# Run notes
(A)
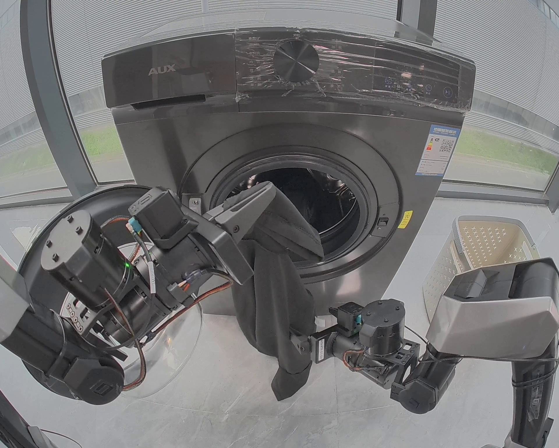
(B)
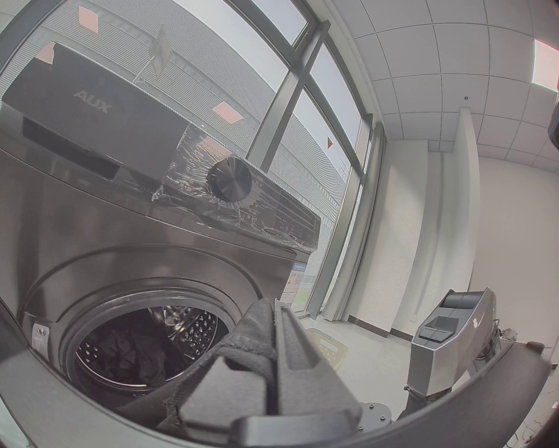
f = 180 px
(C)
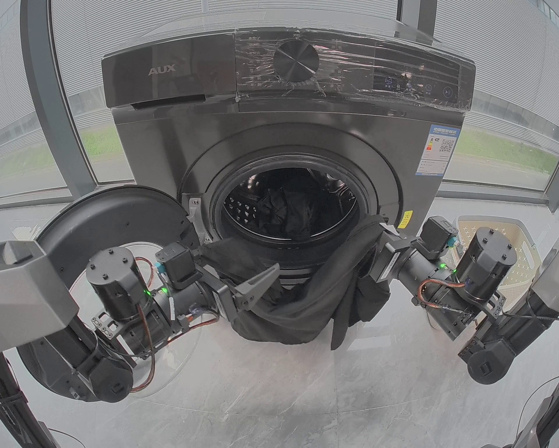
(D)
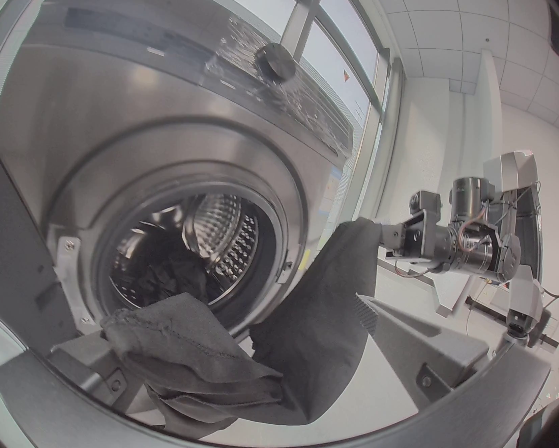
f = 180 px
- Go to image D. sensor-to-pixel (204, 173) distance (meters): 0.2
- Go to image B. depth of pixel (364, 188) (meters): 2.3
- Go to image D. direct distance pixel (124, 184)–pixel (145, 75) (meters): 0.1
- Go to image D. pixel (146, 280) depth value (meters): 0.4
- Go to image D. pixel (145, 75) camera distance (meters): 0.1
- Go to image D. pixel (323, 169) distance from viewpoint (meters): 0.3
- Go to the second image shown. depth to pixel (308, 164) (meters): 1.5
